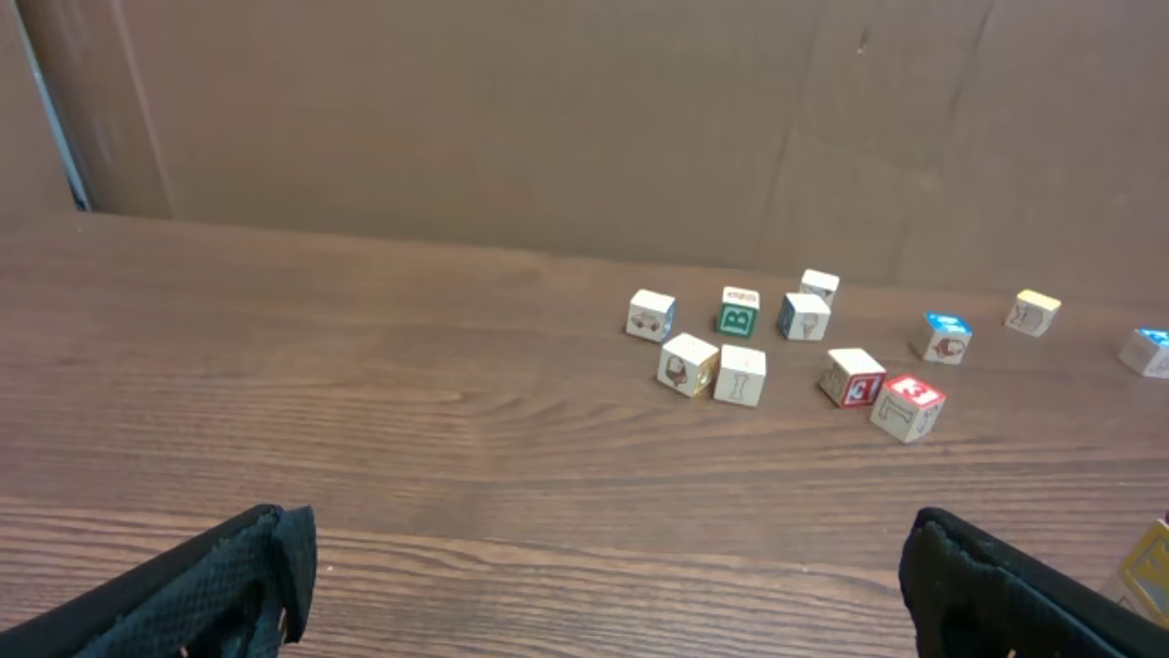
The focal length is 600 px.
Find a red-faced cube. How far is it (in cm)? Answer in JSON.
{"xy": [906, 408], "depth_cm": 38.9}
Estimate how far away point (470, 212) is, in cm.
59.9
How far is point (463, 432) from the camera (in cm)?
36.5
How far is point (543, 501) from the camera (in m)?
0.322
